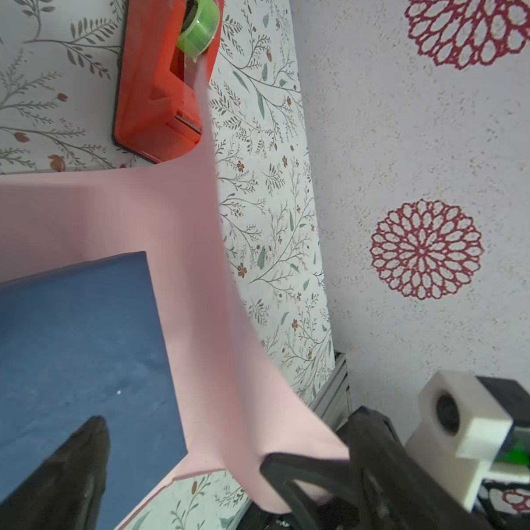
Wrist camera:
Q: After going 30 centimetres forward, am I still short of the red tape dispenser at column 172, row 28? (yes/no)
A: No
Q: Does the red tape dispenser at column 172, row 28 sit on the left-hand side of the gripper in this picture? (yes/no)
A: Yes
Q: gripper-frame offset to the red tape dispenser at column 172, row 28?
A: Left: 4.1 centimetres, up: 13.6 centimetres, forward: 21.7 centimetres
